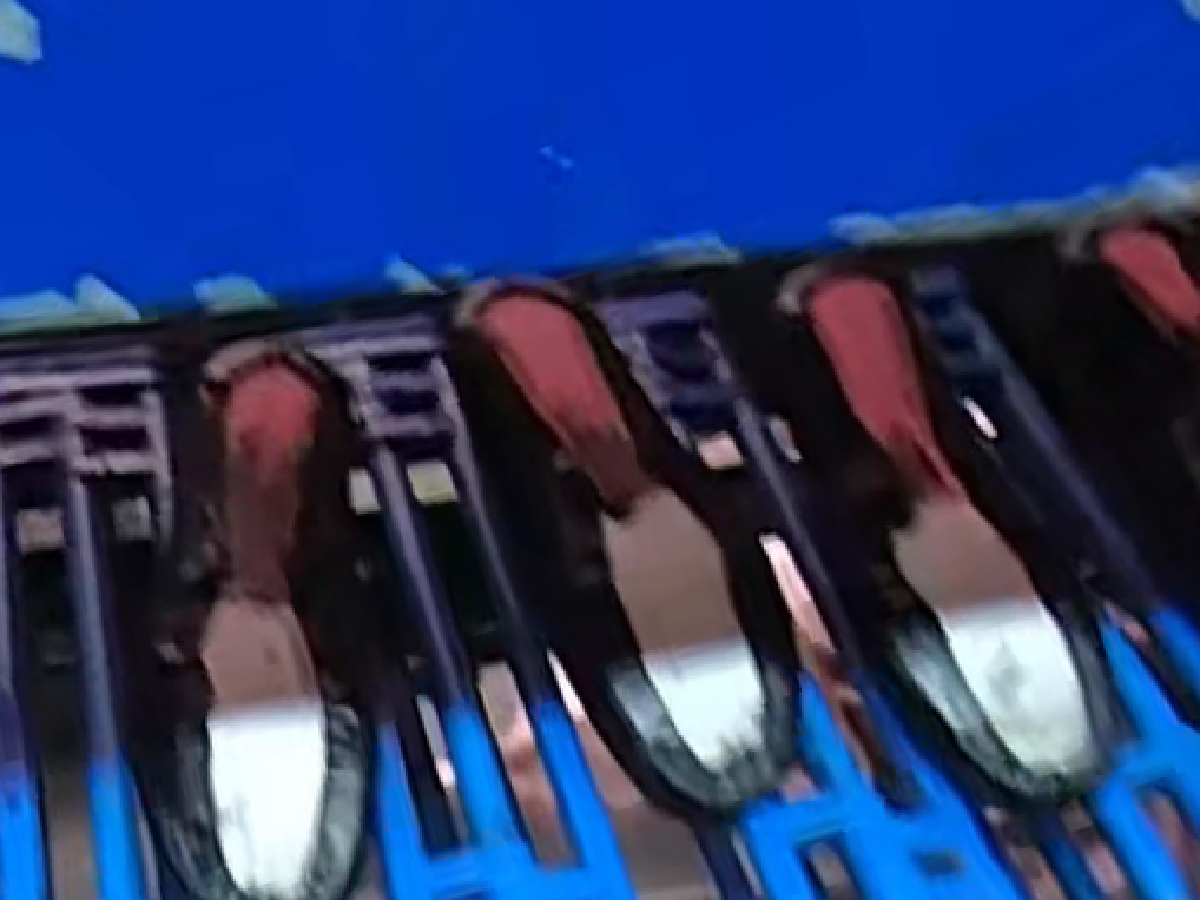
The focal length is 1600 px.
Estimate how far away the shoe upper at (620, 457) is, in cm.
66.6
